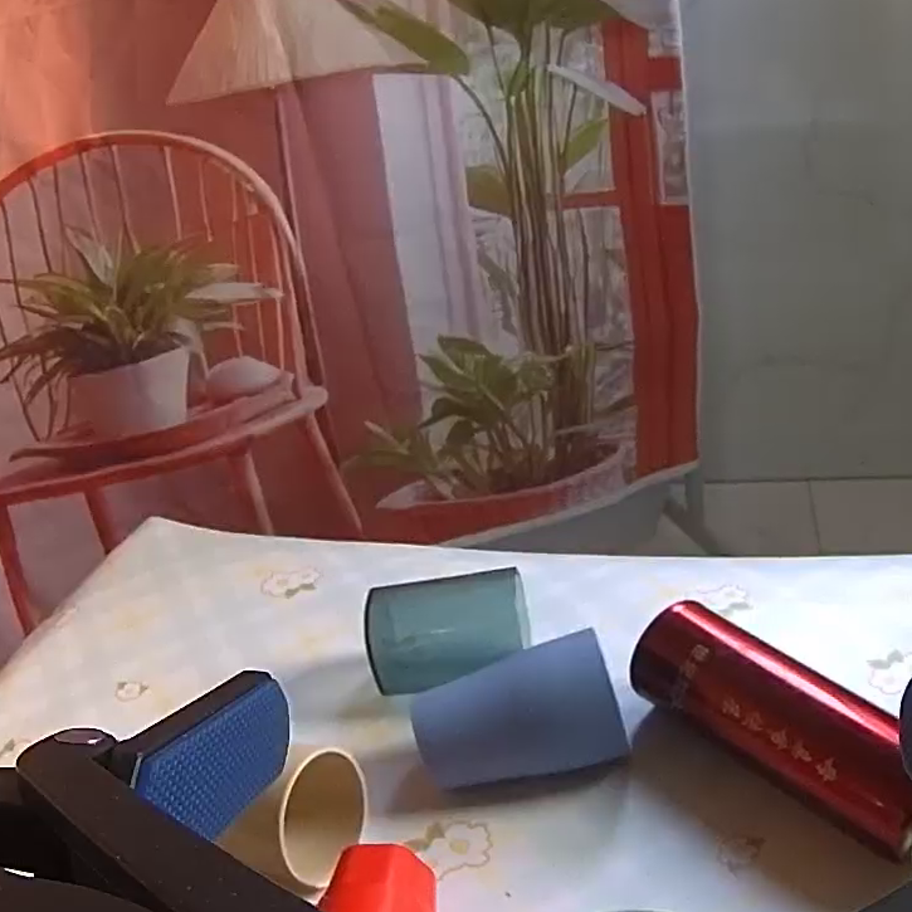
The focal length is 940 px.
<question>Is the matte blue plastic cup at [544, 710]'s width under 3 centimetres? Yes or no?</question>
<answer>no</answer>
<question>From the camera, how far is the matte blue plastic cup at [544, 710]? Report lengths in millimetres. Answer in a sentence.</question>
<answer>The z-distance from the camera to the matte blue plastic cup at [544, 710] is 465 millimetres.</answer>
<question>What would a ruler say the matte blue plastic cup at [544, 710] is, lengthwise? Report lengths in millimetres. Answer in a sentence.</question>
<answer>The maximum extent of the matte blue plastic cup at [544, 710] is roughly 107 millimetres.</answer>
